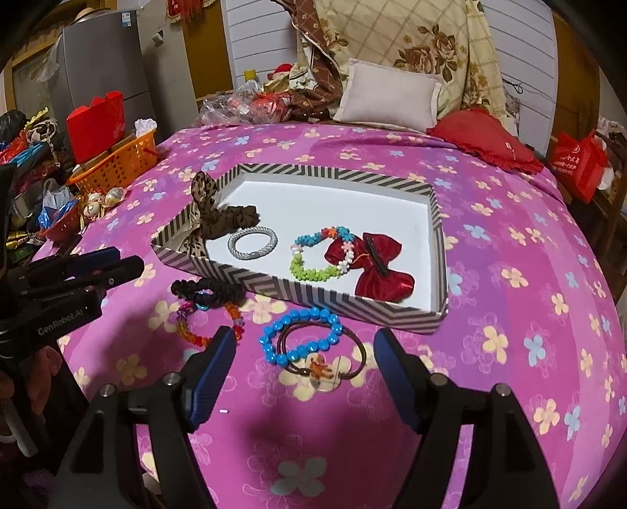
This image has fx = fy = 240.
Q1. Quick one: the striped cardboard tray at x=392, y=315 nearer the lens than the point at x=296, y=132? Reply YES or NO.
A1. YES

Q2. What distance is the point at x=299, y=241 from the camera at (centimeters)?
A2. I'd estimate 27.1 cm.

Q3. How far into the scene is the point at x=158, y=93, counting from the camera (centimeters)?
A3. That's 122.3 cm.

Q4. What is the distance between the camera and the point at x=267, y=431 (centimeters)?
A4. Looks like 14.7 cm.

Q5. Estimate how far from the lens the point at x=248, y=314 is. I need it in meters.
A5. Estimated at 0.223 m.

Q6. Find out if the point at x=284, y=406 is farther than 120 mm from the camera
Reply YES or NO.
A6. YES

